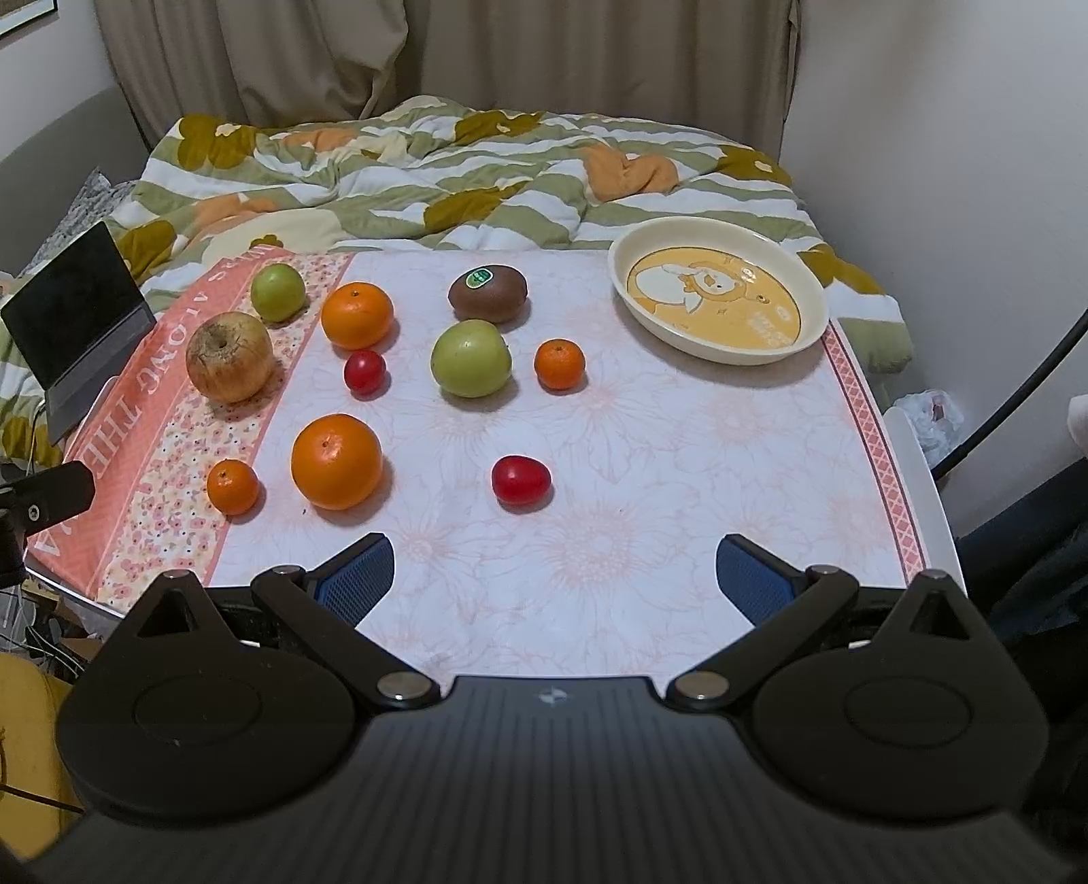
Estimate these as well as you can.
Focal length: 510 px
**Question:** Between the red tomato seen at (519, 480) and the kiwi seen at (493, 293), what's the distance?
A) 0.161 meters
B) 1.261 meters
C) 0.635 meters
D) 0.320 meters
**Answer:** A

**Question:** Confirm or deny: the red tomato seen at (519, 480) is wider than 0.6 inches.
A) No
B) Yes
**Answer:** B

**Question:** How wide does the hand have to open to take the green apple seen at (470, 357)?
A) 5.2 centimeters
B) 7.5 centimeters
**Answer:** A

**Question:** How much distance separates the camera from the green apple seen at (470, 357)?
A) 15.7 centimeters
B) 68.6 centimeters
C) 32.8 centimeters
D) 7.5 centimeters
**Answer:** C

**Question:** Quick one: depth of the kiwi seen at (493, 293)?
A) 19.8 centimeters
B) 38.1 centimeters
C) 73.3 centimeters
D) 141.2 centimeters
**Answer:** B

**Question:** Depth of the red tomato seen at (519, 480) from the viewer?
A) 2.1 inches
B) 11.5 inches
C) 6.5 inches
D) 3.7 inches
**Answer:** B

